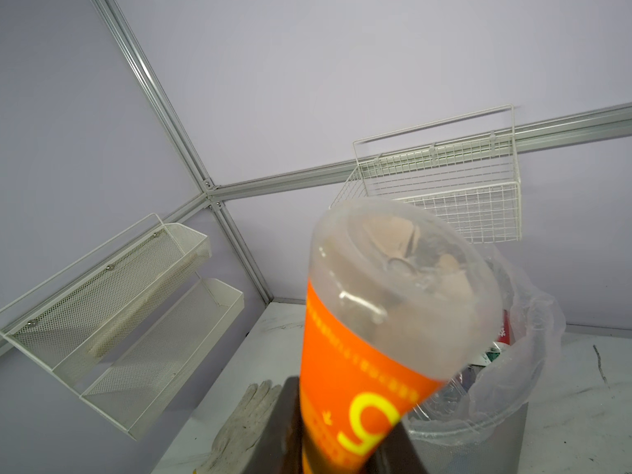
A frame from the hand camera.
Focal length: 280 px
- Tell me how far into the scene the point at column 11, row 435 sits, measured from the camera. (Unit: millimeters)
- 513mm
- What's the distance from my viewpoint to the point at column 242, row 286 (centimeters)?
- 93.0cm
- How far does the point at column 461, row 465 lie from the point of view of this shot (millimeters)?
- 288mm
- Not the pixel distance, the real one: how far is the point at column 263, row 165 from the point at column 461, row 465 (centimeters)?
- 62.9cm
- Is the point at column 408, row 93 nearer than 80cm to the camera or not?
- yep
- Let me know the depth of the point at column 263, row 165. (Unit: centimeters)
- 69.0cm
